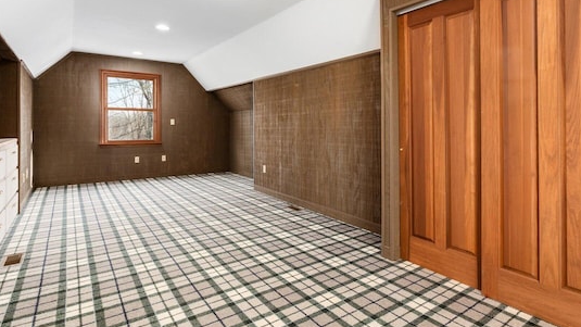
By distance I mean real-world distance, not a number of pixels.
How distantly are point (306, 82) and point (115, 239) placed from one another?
265 centimetres

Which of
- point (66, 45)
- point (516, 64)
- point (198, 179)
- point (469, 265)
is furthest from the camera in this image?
point (198, 179)

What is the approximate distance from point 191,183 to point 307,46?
3.63 metres

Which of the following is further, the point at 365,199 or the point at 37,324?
the point at 365,199

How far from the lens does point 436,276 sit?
2.27 metres

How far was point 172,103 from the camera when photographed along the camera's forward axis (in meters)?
6.99

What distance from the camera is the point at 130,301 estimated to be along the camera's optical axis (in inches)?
81.5

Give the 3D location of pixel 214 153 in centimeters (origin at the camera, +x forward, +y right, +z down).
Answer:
(755, -164, -22)

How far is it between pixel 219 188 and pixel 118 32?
2710 mm

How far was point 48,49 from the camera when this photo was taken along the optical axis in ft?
15.1

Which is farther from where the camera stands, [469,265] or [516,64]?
[469,265]

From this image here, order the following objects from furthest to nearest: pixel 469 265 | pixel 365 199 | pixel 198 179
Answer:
pixel 198 179 → pixel 365 199 → pixel 469 265

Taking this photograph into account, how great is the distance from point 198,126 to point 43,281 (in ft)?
17.1

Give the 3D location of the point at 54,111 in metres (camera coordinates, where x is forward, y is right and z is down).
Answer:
(6.06, -4.01, -0.90)

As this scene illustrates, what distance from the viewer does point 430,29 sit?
2246mm

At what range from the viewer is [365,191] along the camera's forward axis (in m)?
3.41

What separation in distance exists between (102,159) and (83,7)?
131 inches

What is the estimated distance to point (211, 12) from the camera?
393 centimetres

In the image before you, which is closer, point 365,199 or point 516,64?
point 516,64

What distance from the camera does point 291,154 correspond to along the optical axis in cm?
461

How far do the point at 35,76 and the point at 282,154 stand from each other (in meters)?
4.22

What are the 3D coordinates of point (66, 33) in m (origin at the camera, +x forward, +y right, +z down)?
(4.56, -2.90, -1.70)

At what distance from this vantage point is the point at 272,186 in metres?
5.10
